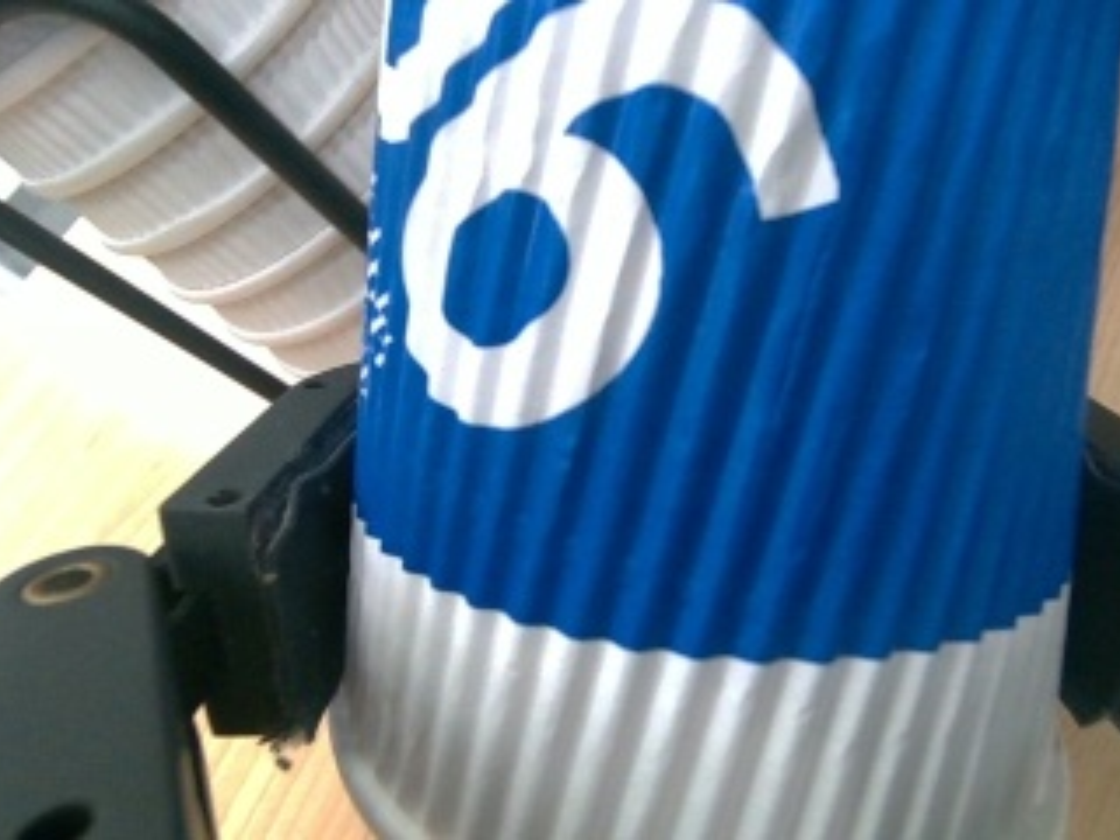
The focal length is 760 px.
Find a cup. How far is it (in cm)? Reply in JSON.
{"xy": [729, 435], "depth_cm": 5.5}
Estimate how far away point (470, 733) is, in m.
0.063
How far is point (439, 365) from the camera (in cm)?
6.1
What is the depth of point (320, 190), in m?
0.123
